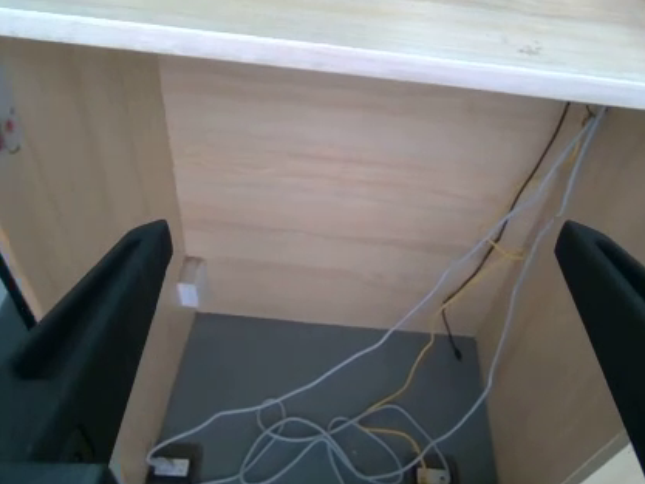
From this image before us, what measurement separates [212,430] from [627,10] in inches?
42.73

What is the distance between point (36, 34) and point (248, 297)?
3.438ft

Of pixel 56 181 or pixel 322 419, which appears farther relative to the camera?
pixel 322 419

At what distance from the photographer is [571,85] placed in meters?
0.305

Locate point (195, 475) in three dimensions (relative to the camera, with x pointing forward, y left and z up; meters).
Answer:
(1.095, 0.274, -0.504)

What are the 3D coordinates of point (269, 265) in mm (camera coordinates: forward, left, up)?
(1220, 125, -57)

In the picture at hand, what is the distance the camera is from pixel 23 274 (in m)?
0.502

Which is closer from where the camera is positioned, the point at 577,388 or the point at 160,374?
the point at 577,388

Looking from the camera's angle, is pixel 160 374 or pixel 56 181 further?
pixel 160 374

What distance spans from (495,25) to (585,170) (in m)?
0.632

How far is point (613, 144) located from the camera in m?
0.827

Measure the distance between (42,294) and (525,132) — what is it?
2.667ft

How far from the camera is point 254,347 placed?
4.278 ft

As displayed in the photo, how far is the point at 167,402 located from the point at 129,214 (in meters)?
0.560

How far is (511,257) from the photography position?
1145mm

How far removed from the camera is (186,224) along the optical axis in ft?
3.752

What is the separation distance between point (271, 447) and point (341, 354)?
0.943 feet

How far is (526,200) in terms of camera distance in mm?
1028

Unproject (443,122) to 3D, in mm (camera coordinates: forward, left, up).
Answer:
(934, -218, 214)

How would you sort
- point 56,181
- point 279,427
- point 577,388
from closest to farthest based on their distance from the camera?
point 56,181, point 577,388, point 279,427

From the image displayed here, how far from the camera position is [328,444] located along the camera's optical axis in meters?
1.151

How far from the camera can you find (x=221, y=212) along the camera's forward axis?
111.6cm

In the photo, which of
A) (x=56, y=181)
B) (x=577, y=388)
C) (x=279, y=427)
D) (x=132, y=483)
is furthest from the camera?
(x=279, y=427)
